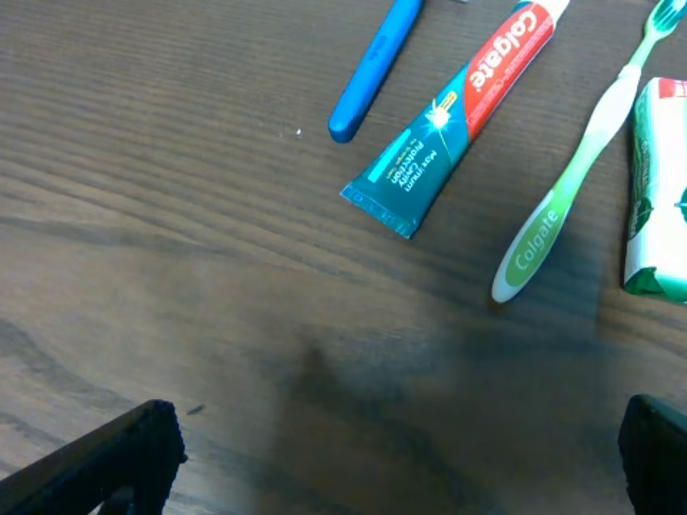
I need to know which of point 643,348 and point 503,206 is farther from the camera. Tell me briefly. point 503,206
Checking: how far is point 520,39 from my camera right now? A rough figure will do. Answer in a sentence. That's 20 cm.
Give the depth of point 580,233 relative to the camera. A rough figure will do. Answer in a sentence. The camera is 18 cm from point 580,233.
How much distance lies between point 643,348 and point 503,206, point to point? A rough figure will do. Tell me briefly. Estimated: 7 cm.
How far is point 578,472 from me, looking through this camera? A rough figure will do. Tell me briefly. Roughly 14 cm.
